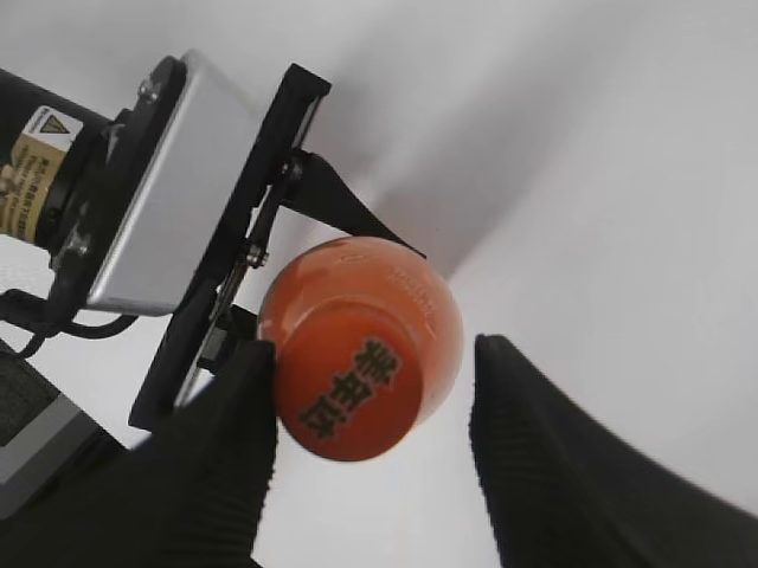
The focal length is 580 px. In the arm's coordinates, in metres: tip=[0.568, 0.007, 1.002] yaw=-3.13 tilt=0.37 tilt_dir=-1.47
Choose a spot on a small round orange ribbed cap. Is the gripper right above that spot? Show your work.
Small round orange ribbed cap: pixel (358, 348)
Where the gripper would land: (376, 383)
Gap right in the picture ≈ -0.003 m
Gap up in the picture ≈ 0.009 m
Picture right, in the arm's axes = (cos(yaw), sin(yaw)) = (cos(-3.13), sin(-3.13)) = (-1.000, -0.012)
Picture up, in the arm's axes = (-sin(yaw), cos(yaw)) = (0.012, -1.000)
Move = gap right × picture right + gap up × picture up = -0.003 × (-1.000, -0.012) + 0.009 × (0.012, -1.000) = (0.003, -0.009) m
Target = tip + move = (0.568, 0.007) + (0.003, -0.009) = (0.571, -0.002) m
Length of the move = √(0.003² + (-0.009)²) = 0.009 m
Lined up (within 0.02 m)? 0.009 < 0.02, so yes
